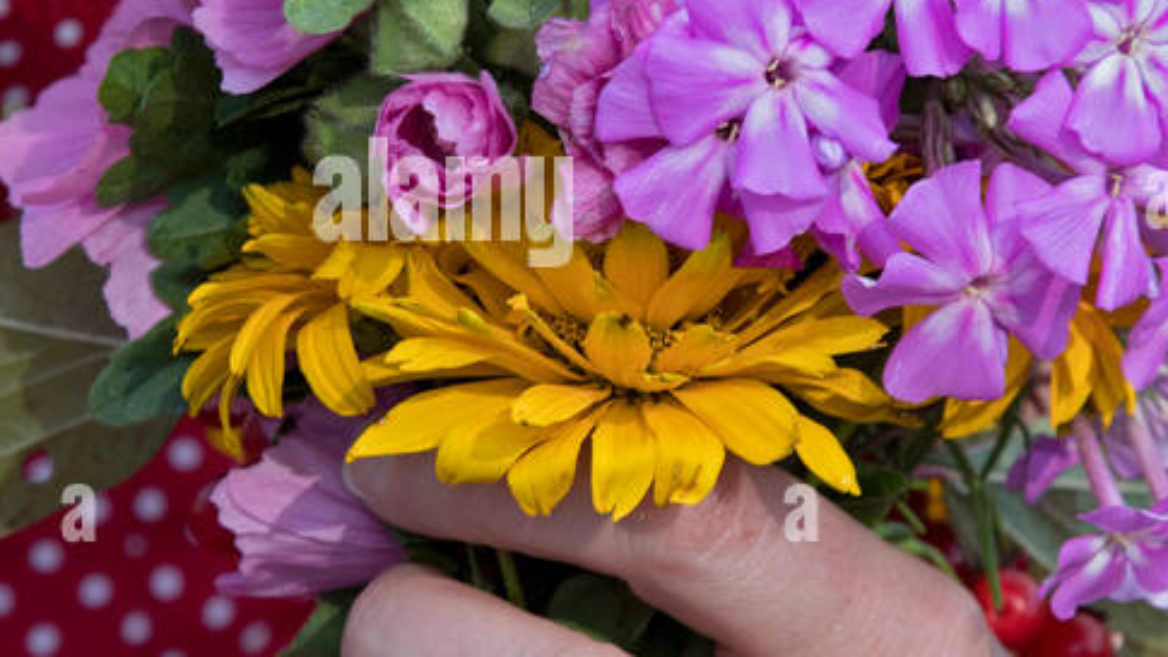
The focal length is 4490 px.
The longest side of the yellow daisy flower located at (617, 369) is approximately 7 cm.
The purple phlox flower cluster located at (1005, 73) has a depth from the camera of 56 cm.
